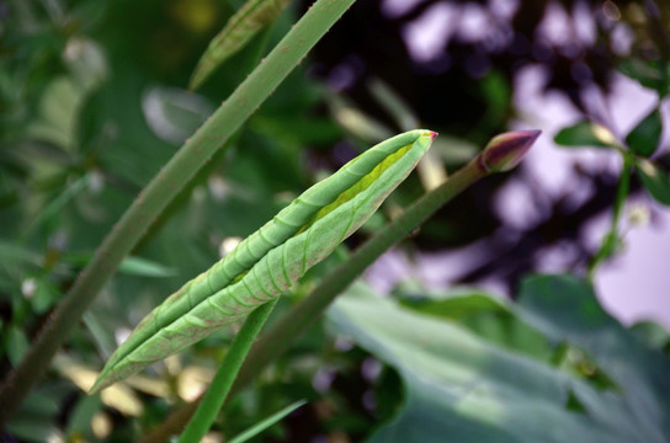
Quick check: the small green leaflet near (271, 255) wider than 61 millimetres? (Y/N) N
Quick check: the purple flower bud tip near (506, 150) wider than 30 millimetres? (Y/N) N
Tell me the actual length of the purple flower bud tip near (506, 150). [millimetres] 35 millimetres
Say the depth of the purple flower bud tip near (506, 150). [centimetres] 60.9 centimetres
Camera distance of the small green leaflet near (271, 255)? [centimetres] 53.9 centimetres
